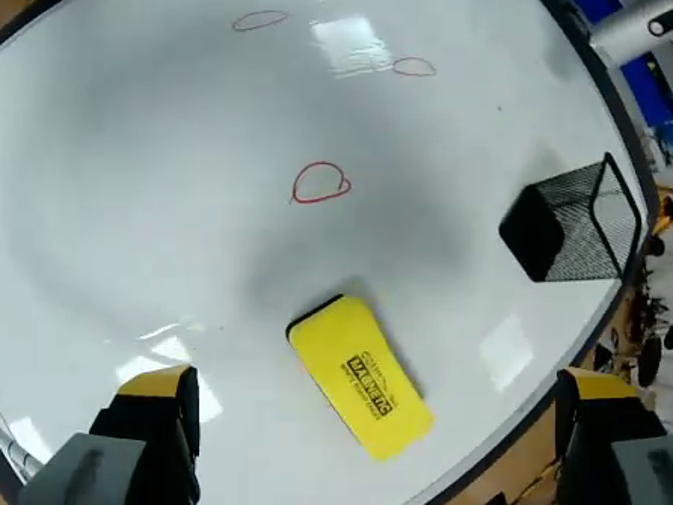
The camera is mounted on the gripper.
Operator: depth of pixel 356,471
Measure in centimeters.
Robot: 19.6 cm.
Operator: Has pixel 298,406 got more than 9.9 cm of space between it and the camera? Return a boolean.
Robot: True
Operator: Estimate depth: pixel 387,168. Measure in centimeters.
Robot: 22.4 cm.
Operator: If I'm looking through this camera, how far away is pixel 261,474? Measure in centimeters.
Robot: 17.9 cm.
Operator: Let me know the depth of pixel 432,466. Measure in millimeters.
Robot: 211 mm.
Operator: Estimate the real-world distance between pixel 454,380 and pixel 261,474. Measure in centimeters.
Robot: 16.2 cm.
